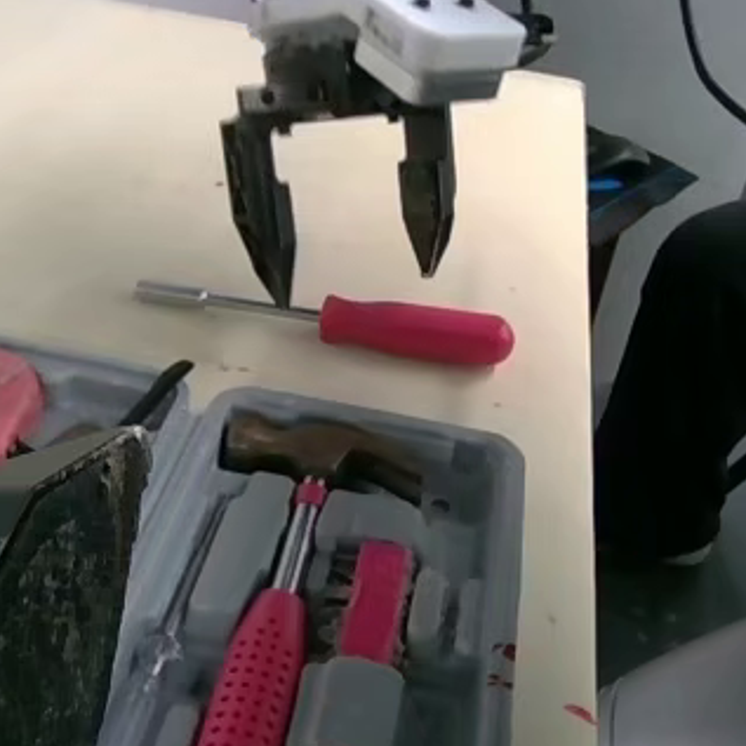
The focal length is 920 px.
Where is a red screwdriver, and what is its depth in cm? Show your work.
Location: (450, 337)
Opposite edges: (138, 288), (512, 346)
Apparent size = sqrt((512 - 138)^2 + (346 - 288)^2) = 378 px
True size: about 17.0 cm
Depth = focal length * true size / apparent size = 920 * 17.0 / 378 = 41.4 cm
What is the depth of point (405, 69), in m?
0.275
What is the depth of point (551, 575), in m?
0.313
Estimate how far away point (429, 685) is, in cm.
26.3
